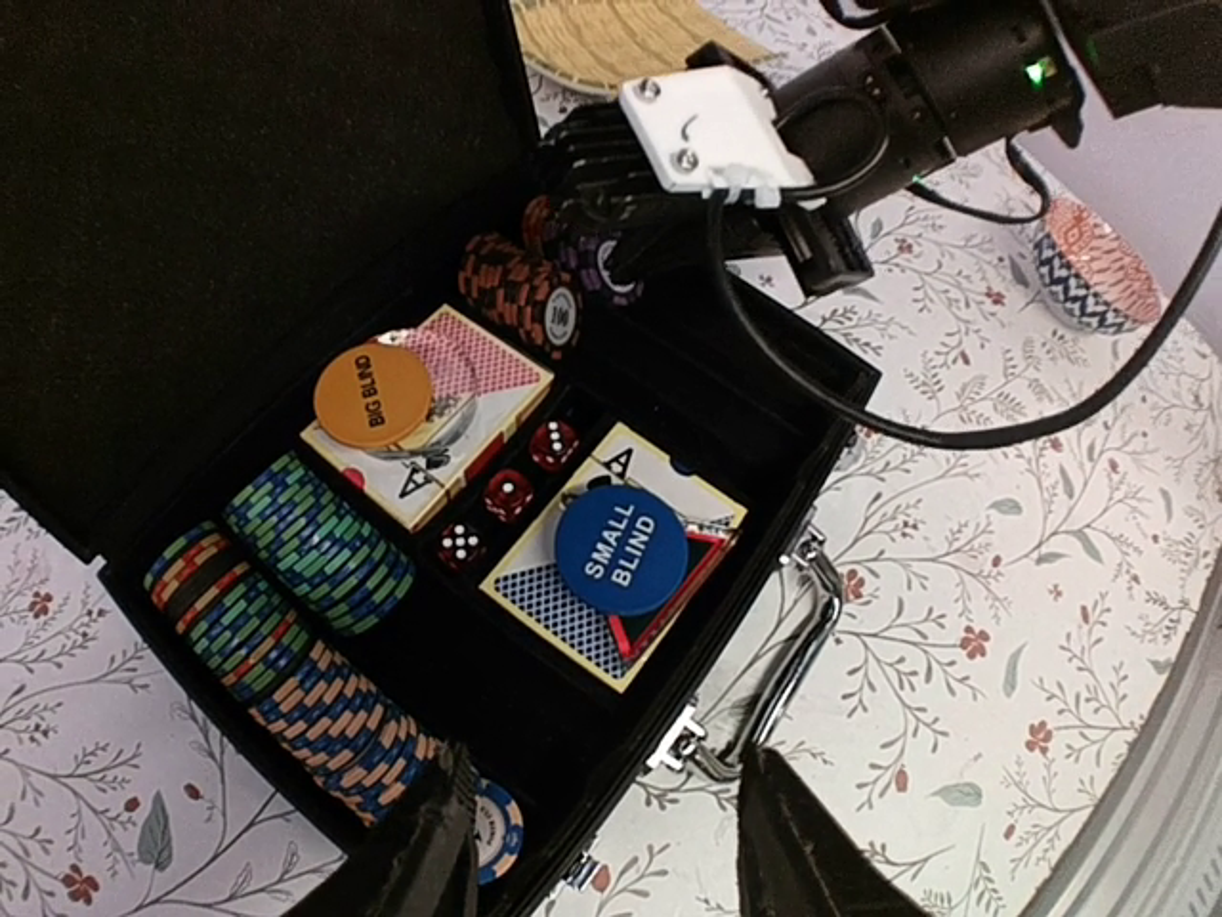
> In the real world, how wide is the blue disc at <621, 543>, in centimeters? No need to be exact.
Looks like 5 cm.
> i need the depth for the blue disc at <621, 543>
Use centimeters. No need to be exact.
I'd estimate 23 cm.
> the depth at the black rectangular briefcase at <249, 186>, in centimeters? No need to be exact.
Approximately 21 cm.
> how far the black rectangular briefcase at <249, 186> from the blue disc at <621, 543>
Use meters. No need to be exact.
About 0.20 m apart.
